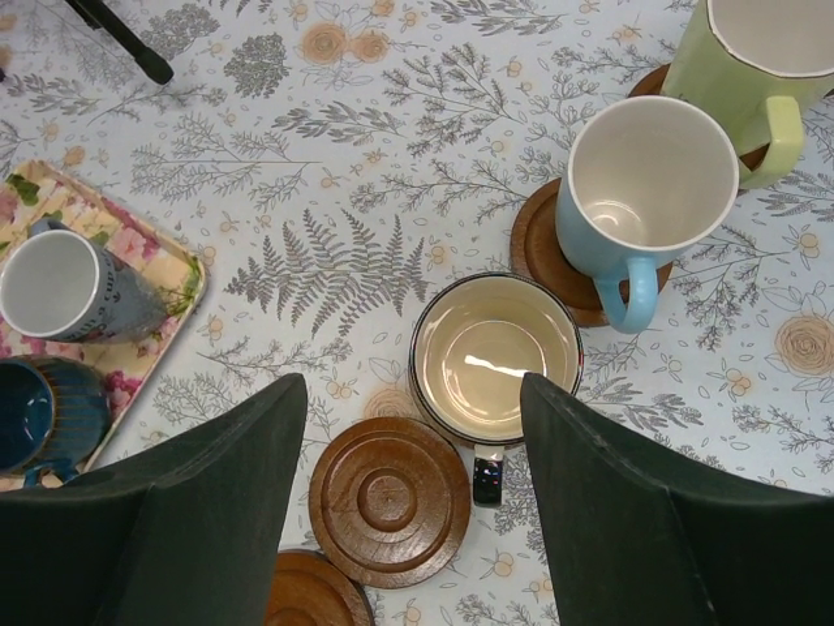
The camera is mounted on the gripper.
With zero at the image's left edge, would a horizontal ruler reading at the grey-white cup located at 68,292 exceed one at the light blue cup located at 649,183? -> no
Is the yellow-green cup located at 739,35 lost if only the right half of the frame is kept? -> no
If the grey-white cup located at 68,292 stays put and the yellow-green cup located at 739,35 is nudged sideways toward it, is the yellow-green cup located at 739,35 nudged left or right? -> left
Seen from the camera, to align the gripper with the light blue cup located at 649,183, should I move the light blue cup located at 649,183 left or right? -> left
